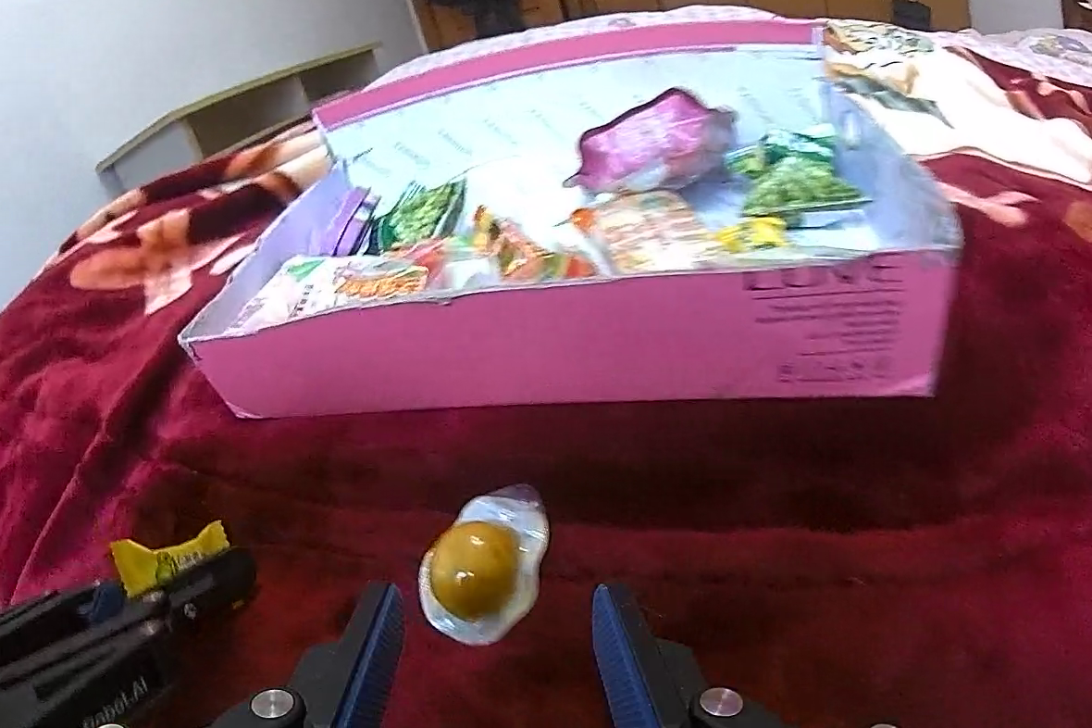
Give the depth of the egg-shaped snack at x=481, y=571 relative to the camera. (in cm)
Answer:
About 14.8 cm.
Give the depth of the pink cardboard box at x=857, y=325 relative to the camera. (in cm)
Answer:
About 12.9 cm.
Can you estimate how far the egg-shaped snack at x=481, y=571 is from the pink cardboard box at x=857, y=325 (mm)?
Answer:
About 122 mm.
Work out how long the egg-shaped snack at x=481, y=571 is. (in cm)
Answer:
About 4.7 cm.
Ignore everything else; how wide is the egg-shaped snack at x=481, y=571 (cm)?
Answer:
About 3.1 cm.
